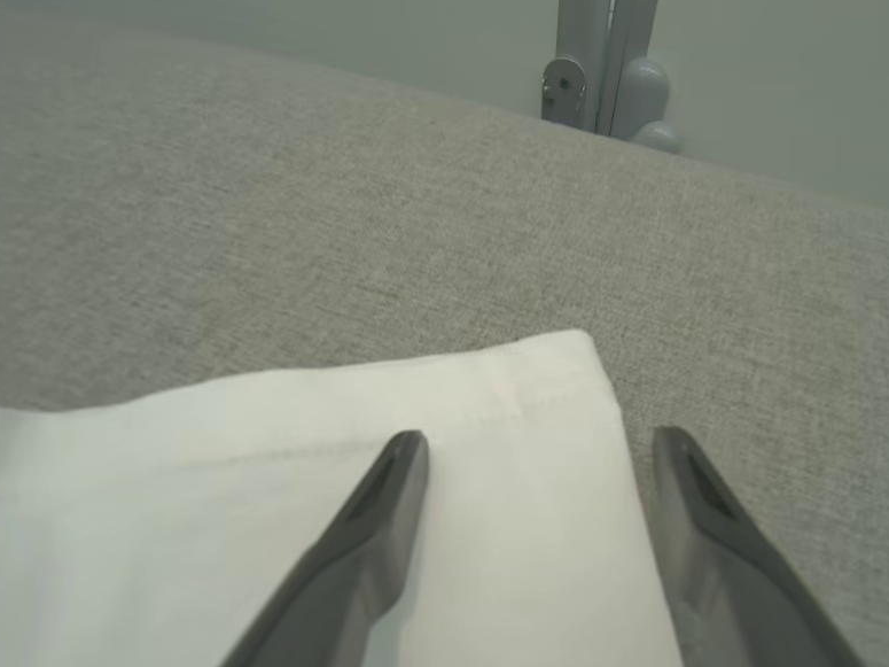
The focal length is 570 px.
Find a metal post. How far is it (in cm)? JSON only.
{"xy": [617, 56], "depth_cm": 43.2}
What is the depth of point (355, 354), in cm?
12.1
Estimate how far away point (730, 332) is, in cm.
13.6
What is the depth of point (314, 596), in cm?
7.2
